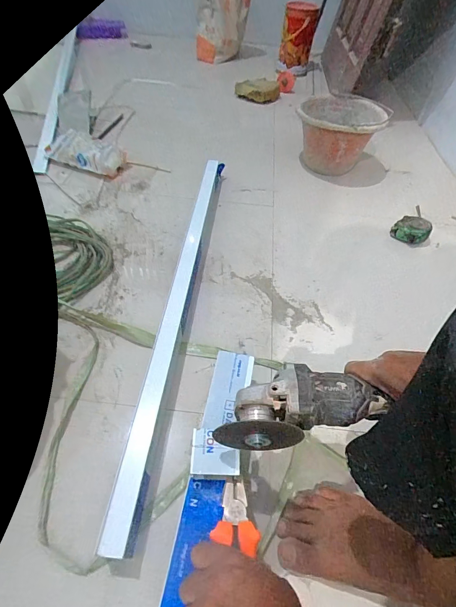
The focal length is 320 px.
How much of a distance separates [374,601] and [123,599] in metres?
0.310

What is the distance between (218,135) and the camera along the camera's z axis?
4.616 ft

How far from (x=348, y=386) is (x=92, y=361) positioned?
42.4 centimetres

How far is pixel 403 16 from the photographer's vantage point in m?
0.992

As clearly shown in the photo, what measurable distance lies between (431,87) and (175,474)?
4.952ft

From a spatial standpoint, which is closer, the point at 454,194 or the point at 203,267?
the point at 203,267

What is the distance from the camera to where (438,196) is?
0.962m

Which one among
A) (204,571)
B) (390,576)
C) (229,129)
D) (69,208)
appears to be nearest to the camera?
(204,571)

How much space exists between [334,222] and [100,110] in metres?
0.889

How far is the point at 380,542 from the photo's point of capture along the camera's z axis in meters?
0.400

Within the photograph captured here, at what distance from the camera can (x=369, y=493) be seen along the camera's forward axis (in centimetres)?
28.8

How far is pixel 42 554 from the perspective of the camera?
0.403m

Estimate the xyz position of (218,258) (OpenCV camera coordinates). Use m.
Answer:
(-0.022, -0.105, 0.755)

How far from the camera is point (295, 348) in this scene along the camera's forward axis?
624 mm

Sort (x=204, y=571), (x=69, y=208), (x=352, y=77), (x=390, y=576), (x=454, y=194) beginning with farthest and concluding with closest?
(x=352, y=77) → (x=454, y=194) → (x=69, y=208) → (x=390, y=576) → (x=204, y=571)

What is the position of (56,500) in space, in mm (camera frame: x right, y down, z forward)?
(-235, 270, 441)

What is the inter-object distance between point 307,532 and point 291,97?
4.927ft

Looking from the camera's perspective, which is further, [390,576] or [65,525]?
[65,525]

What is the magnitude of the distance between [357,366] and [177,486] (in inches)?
11.87

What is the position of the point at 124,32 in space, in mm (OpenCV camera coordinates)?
(-539, -1407, 1671)

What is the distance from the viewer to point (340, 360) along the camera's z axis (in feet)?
2.018

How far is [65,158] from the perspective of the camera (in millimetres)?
932

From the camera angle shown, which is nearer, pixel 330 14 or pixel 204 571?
pixel 204 571
